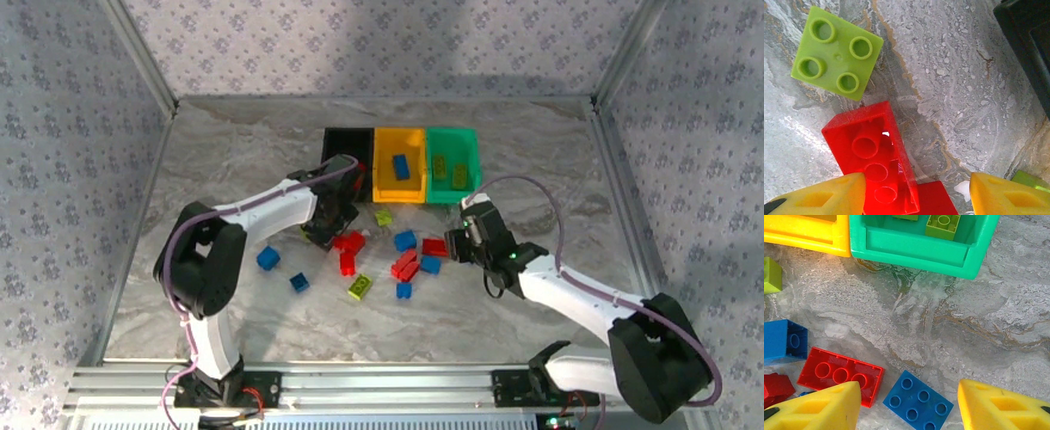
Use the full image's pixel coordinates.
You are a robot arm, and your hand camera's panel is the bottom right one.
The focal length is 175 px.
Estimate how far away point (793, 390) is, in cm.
15.7
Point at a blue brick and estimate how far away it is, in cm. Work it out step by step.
Pixel: (918, 403)
Opposite edges: (906, 422), (930, 387)
Size in pixels = √((930 − 906)² + (422 − 387)²) = 42 px
Real size ≈ 3.1 cm
Distance = focal length × real size / size in pixels = 175 × 3.1 / 42 = 12.9 cm
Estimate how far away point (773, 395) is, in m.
0.13
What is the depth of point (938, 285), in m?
0.19
